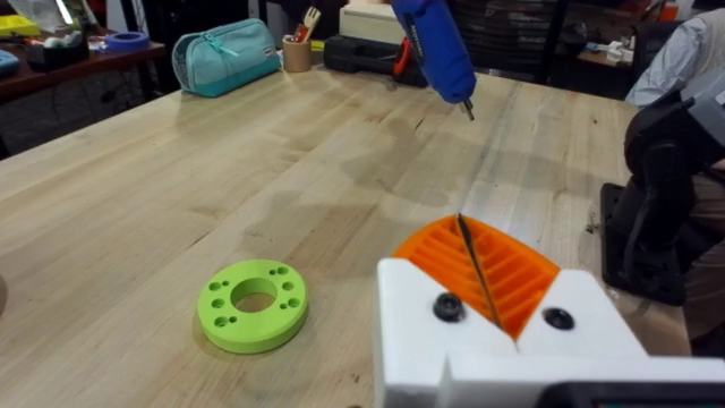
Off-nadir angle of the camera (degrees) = 55
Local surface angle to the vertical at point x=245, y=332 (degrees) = 85
